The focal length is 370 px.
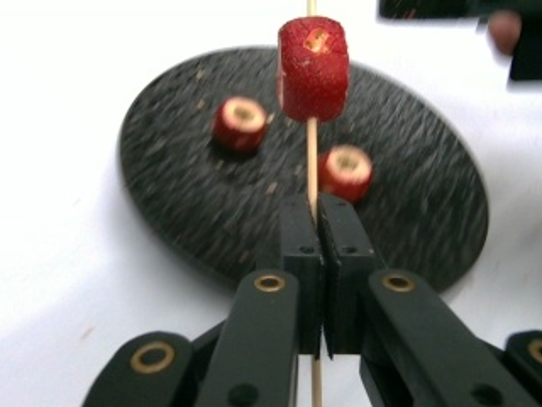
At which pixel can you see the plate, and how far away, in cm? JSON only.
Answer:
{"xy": [170, 170], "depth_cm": 18.8}

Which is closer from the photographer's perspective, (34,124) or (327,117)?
(327,117)

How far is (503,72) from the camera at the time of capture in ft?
1.21

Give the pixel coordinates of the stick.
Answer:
[310,160]

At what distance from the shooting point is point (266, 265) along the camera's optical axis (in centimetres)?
8.6

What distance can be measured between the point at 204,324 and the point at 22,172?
127 mm

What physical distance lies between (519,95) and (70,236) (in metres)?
0.39

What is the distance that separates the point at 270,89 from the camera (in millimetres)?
257

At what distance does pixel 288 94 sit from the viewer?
0.10 m

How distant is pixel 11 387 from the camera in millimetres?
133

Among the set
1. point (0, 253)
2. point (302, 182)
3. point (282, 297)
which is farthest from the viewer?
point (302, 182)

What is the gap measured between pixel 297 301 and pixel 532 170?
283mm

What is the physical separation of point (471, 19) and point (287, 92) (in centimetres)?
12.0

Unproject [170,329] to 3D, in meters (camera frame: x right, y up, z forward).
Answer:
(-0.042, -0.053, 0.155)

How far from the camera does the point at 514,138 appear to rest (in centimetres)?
29.4

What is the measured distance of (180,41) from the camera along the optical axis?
0.981 ft

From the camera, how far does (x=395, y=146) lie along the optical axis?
240mm

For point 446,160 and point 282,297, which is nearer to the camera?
point 282,297

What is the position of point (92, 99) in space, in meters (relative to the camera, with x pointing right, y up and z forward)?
(-0.115, 0.067, 0.238)
